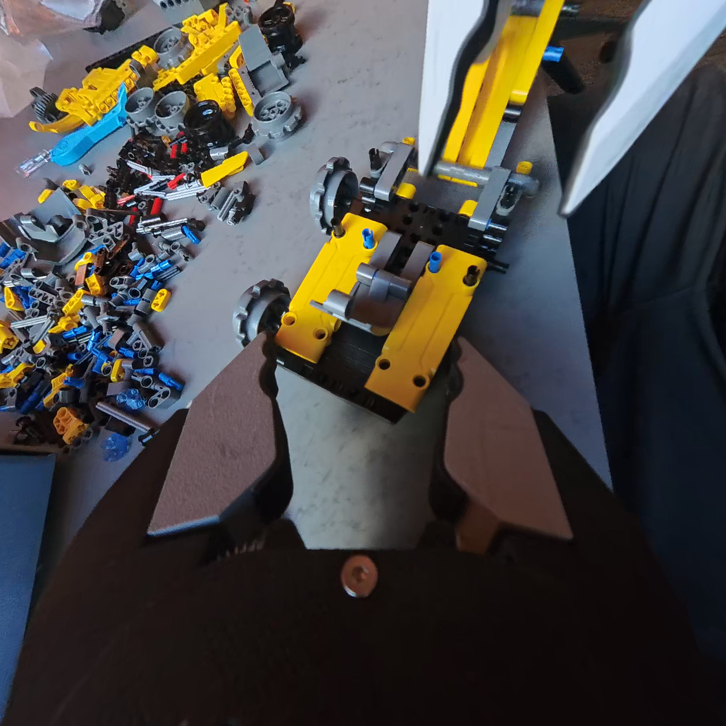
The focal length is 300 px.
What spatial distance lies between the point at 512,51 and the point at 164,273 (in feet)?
0.783

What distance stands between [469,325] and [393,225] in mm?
64

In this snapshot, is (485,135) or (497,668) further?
(485,135)

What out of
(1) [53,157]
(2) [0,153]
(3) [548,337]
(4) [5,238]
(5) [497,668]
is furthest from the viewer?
(2) [0,153]

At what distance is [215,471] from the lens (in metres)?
0.071

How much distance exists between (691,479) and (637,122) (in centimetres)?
19.8

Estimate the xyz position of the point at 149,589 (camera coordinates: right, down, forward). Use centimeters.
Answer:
(-3.6, 3.8, 5.1)

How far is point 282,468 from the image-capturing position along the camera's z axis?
2.85 inches

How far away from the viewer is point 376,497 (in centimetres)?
14.2

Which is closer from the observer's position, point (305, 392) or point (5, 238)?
point (305, 392)

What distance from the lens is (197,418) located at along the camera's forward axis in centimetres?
8.5

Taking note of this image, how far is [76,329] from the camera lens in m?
0.208

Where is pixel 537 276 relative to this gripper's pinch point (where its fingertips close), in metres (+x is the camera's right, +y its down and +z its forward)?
(0.090, -0.030, 0.005)

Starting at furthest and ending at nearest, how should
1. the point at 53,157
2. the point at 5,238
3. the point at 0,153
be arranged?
the point at 0,153
the point at 53,157
the point at 5,238

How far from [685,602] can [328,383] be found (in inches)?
8.96

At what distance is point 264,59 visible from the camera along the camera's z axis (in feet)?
0.830

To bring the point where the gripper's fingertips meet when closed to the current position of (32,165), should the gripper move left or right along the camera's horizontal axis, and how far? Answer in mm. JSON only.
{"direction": "left", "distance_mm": 311}

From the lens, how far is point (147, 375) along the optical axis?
184 millimetres

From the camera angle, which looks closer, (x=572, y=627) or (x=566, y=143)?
(x=572, y=627)

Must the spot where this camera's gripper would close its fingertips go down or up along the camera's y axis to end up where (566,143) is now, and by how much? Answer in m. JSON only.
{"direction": "up", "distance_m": 0.188}

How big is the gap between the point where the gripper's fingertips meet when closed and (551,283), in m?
0.099

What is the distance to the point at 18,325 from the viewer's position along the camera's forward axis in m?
0.218

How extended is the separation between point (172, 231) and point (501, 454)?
0.817ft

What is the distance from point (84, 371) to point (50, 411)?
3.1 centimetres

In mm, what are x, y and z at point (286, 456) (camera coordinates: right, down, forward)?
(-19, 23, 76)

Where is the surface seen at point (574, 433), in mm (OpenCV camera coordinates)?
(92, 31, 132)

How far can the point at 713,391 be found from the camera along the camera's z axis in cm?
19.2
